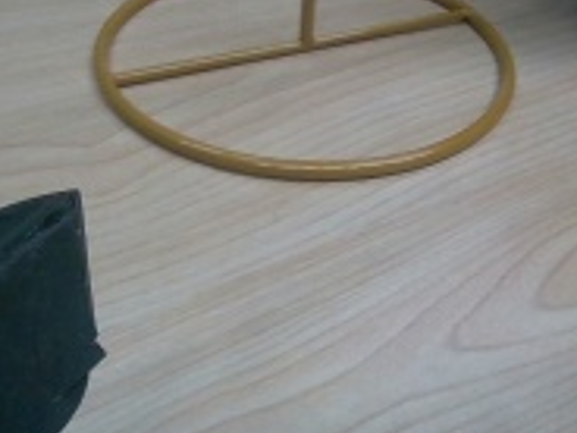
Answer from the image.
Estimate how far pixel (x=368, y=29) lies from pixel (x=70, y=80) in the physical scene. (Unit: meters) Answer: Roughly 0.117 m.
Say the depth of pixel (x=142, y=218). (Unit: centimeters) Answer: Roughly 19.6 cm.
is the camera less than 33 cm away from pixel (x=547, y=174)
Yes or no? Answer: Yes.
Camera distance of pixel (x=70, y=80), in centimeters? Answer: Roughly 24.9 cm.
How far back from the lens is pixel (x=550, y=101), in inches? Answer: Roughly 9.7 in.
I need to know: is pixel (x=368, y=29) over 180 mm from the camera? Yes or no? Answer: Yes.
